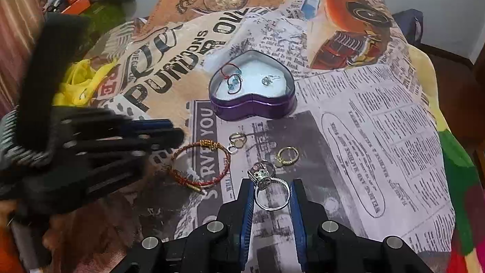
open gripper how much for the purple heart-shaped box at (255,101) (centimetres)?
Looks like 10.2 centimetres.
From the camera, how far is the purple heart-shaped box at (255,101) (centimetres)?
Its depth is about 23.5 centimetres.
